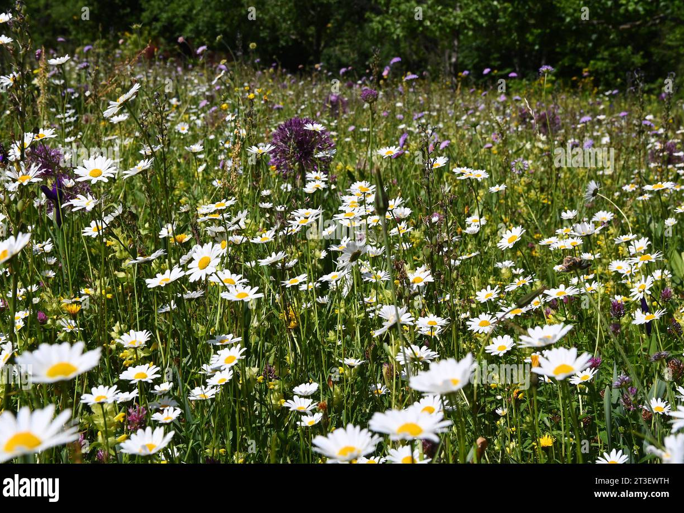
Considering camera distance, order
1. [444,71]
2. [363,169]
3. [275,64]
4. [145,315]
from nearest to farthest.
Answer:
[145,315]
[363,169]
[275,64]
[444,71]

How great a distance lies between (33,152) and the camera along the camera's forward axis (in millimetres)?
2213

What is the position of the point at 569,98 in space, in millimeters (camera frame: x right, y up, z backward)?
(3255, 2257, -8068)

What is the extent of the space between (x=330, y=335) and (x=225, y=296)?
1.15 ft

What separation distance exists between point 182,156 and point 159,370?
8.44 feet

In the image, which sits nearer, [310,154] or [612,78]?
[310,154]

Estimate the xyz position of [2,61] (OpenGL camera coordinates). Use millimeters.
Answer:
(-4624, 2658, -7606)

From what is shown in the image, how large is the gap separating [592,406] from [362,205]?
105 cm

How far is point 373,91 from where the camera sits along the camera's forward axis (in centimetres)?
273

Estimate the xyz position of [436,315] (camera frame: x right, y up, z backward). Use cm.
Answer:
(30, -19, -179)

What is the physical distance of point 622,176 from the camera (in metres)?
3.97

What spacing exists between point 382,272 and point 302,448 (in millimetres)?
686

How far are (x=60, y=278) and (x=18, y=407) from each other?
81 cm

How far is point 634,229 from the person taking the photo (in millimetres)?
3068

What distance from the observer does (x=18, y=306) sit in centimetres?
193

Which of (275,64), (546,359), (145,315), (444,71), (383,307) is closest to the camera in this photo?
(546,359)

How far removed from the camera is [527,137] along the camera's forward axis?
481 cm

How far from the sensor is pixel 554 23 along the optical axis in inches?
654

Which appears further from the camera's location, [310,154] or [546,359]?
[310,154]

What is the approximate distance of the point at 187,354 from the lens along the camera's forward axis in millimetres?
1806

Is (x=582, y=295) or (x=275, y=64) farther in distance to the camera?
(x=275, y=64)

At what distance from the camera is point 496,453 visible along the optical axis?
55.8 inches

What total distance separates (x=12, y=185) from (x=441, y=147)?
9.21ft
